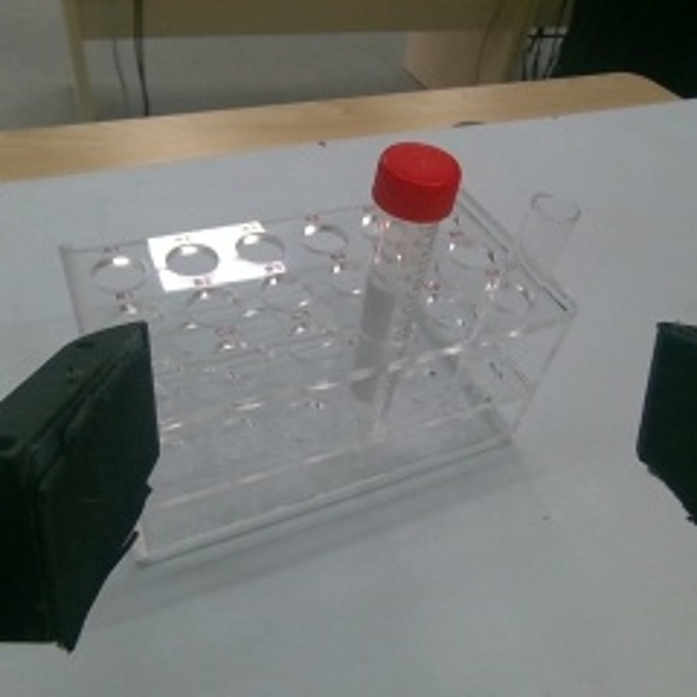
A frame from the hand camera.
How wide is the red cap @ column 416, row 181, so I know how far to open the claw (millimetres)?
19 mm
